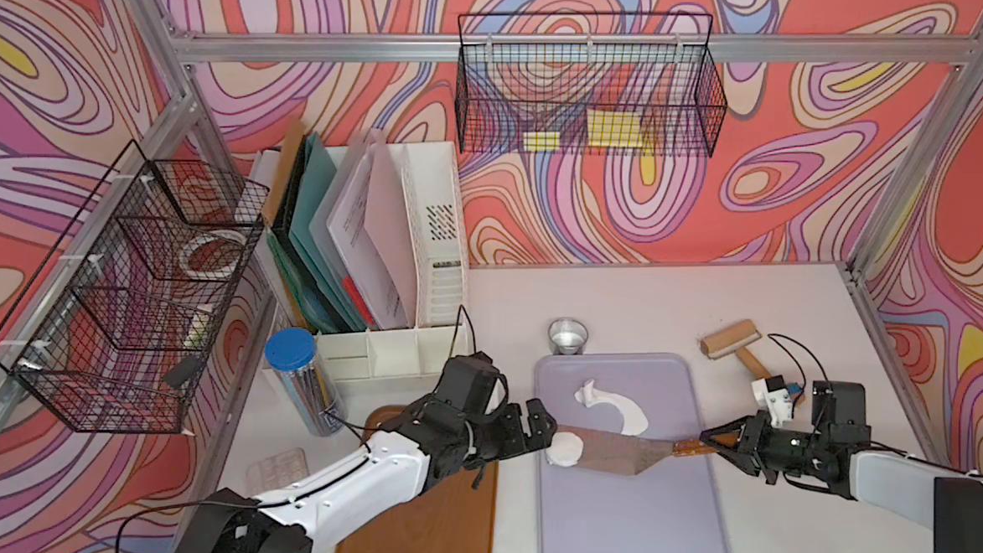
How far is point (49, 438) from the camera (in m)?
0.711
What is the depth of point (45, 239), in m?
0.680
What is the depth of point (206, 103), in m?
0.983
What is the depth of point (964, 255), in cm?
95.7
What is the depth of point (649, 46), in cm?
89.2
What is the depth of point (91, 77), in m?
0.770
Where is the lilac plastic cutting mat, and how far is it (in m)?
(659, 521), 0.894 m
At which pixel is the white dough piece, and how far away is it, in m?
(633, 422), 1.000 m
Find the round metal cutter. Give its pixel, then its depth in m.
(566, 334), 1.114 m
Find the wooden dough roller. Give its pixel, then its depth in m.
(732, 340), 1.097 m
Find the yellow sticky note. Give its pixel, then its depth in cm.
(605, 127), 91.7 cm
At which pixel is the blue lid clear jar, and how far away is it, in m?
(309, 386), 0.893 m
